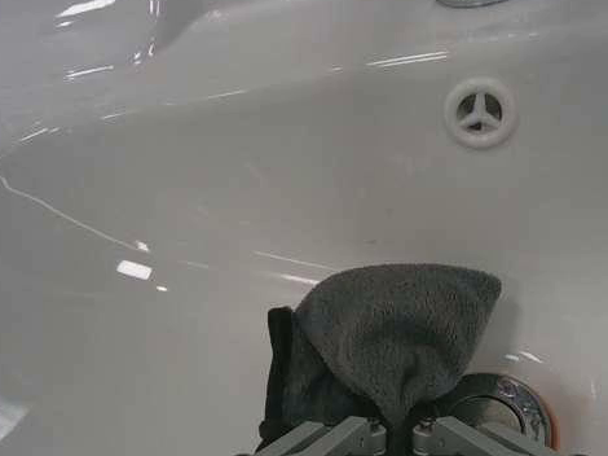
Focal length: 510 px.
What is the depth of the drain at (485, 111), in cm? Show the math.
Real size ~ 2.7 cm
Opposite edges: (445, 121), (514, 104)
Apparent size = sqrt((514 - 445)**2 + (121 - 104)**2) = 71 px
Depth = focal length * real size / apparent size = 510 * 2.7 / 71 = 19.4 cm
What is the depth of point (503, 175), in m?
0.208
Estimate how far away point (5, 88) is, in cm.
29.2
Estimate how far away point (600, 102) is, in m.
0.182
